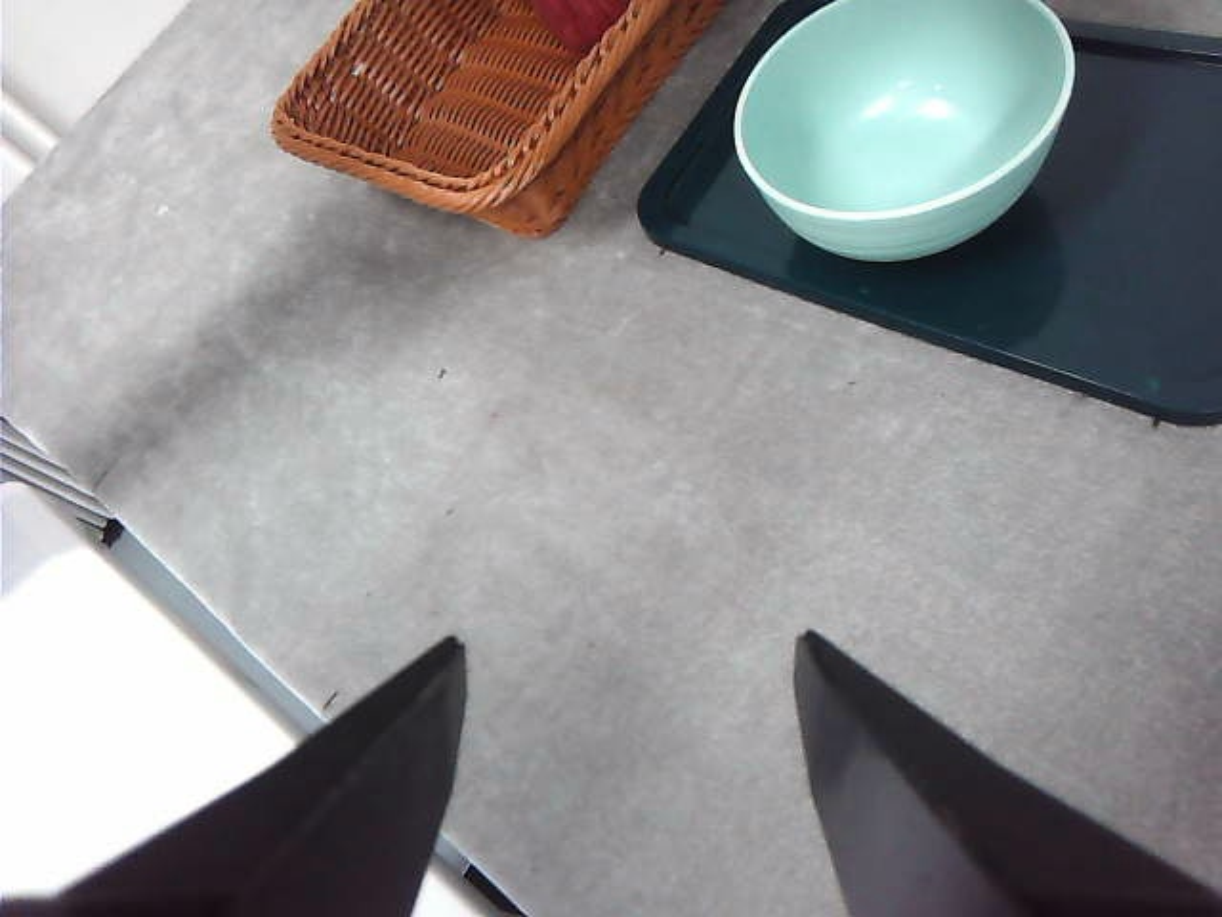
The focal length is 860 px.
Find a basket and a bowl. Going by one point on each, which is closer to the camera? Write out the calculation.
Basket: pixel (480, 96), depth ≈ 49.8 cm
Bowl: pixel (905, 123), depth ≈ 37.1 cm
Depths: 37.1 < 49.8
Closer to the camera: bowl
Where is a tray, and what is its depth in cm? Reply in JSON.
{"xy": [1091, 287], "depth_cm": 31.7}
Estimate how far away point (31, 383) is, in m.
0.548
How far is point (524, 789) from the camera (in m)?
0.313
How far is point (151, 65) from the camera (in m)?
0.690
